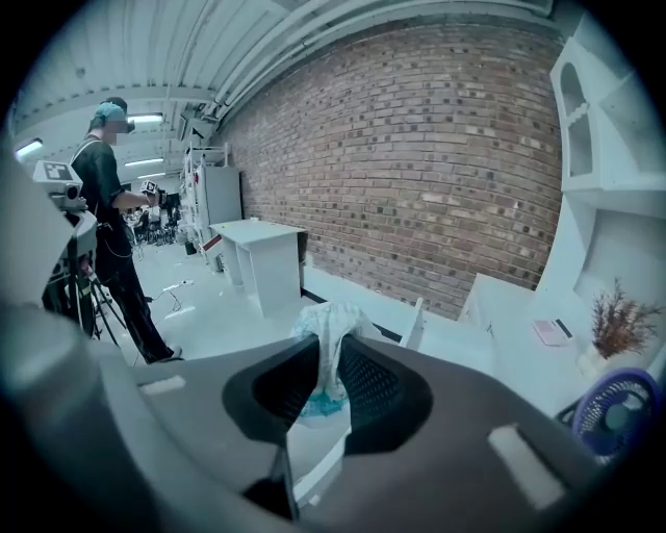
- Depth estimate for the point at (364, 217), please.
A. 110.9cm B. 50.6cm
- A
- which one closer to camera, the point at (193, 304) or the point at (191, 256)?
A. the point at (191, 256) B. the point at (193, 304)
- B
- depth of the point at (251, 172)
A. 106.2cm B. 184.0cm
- B
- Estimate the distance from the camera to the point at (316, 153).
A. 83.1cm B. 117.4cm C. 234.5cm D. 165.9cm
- B
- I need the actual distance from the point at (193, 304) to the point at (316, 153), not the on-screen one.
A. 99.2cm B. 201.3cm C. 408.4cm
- B
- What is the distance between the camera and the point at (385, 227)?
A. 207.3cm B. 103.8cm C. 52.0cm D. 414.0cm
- B
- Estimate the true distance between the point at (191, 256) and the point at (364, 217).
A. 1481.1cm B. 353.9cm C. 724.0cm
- B
